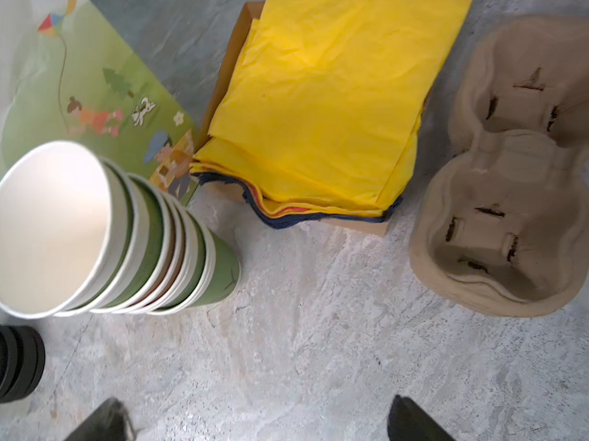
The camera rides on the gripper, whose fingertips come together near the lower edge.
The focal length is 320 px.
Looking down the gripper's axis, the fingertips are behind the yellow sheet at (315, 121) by 27.5 centimeters.
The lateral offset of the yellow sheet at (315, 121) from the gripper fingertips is 6.3 centimeters to the right.
